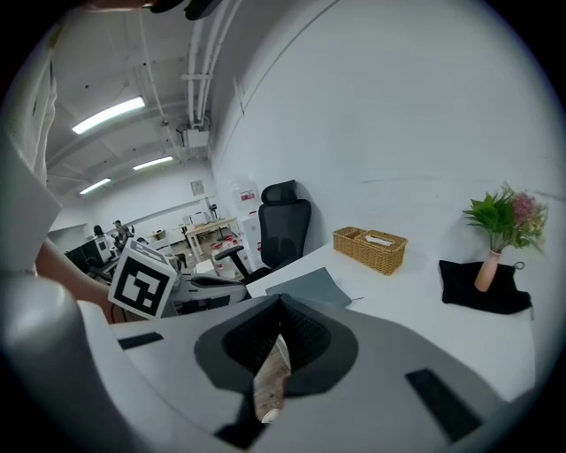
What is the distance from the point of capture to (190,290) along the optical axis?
0.538 ft

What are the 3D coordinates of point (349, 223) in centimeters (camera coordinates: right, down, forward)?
(36.0, -3.6, 66.5)

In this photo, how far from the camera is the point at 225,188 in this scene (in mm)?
2904

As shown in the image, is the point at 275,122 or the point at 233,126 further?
the point at 233,126

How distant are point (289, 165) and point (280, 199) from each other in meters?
0.27

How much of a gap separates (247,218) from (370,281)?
1.37 metres

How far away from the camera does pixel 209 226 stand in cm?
226.0

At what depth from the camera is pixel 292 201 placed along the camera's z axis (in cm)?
91.5

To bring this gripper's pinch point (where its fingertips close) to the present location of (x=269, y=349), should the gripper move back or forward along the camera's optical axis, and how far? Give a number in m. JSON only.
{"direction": "back", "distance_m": 0.022}

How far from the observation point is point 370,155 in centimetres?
46.6

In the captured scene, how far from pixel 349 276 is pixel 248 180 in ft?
4.87

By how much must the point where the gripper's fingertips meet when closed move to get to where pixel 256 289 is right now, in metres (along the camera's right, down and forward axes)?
(-0.085, 0.165, 0.355)

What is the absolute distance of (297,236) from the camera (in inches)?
35.68

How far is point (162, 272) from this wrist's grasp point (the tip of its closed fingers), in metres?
0.13

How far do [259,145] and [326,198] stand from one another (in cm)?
92.4

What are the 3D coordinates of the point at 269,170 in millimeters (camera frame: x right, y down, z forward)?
(-119, -558, 1177)

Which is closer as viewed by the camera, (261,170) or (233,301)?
(233,301)

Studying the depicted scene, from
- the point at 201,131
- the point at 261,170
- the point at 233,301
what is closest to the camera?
the point at 233,301

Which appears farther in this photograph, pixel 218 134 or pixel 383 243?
pixel 218 134

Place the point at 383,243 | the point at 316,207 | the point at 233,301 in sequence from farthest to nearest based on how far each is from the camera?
the point at 316,207 > the point at 383,243 > the point at 233,301

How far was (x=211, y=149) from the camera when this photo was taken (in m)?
3.25

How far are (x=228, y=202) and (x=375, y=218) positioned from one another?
317.2cm

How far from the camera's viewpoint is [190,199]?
12.999ft

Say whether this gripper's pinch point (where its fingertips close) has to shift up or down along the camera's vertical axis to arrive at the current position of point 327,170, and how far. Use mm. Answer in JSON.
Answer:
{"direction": "up", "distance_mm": 383}

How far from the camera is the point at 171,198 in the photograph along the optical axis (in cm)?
364.0

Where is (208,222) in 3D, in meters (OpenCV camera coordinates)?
(-1.509, -0.158, 2.529)

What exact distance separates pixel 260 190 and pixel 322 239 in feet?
3.08
